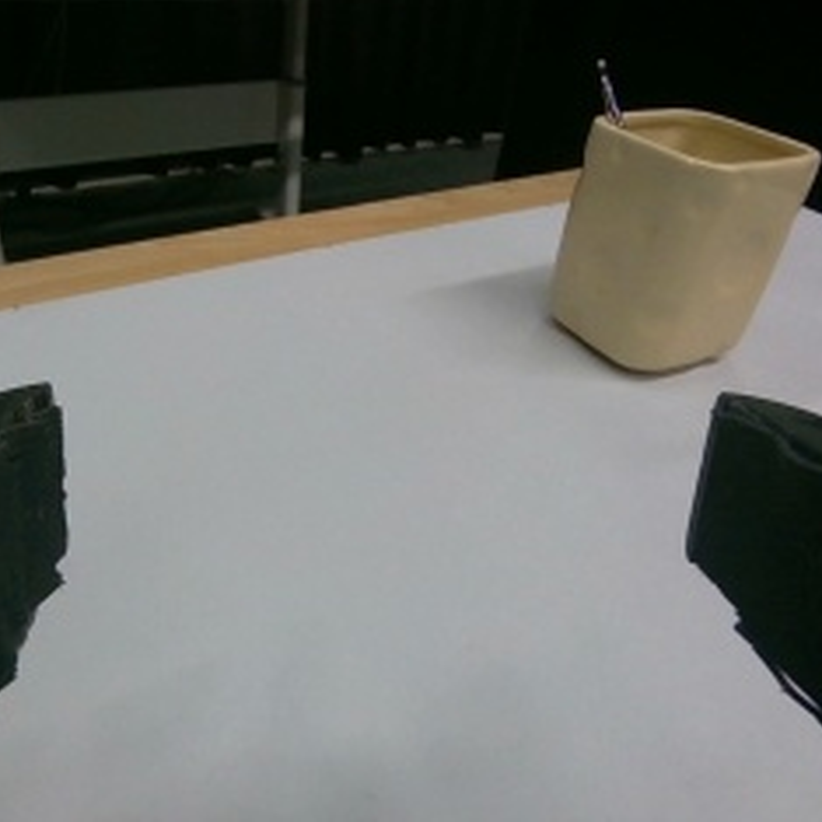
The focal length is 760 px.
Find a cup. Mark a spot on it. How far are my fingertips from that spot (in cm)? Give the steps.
Where the fingertips would meet: pixel (372, 453), depth ≈ 11.4 cm
Cup: pixel (697, 183), depth ≈ 32.5 cm
Ahead = object depth - fingertip depth = 32.5 - 11.4 = 21.1 cm
Right of the fingertips ≈ 15.8 cm
Down from the fingertips ≈ -10.2 cm
Distance = √(ahead² + right² + down²) = √(21.1² + 15.8² + (-10.2)²) = 28.3 cm
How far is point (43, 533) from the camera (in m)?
0.089
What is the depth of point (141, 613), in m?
0.247
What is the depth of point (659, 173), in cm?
33.7
